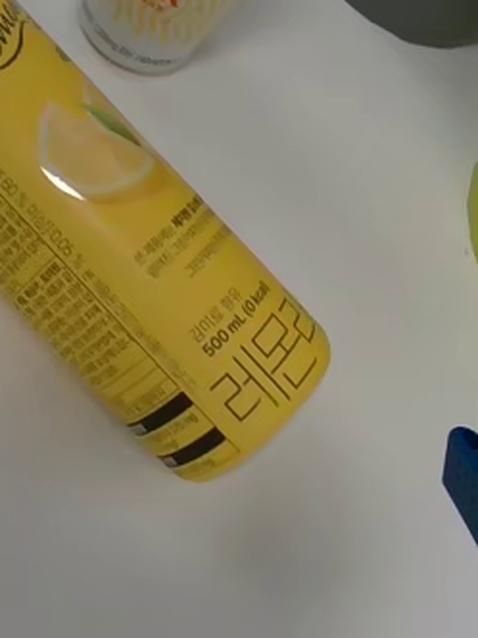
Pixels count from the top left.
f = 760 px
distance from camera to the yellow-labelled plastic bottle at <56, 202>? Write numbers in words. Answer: nineteen centimetres
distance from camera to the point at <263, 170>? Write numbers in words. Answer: thirty-one centimetres
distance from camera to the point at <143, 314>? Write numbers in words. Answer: twenty centimetres
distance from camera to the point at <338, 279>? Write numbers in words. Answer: thirty-two centimetres
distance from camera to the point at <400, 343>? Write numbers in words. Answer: thirty-two centimetres
